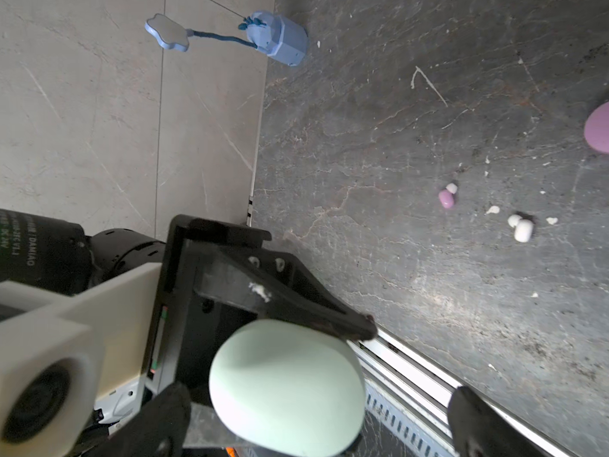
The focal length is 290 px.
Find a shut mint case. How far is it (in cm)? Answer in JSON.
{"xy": [286, 386], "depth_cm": 10.4}
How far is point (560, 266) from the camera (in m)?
0.279
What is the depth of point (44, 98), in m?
0.455
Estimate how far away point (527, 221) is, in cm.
28.7
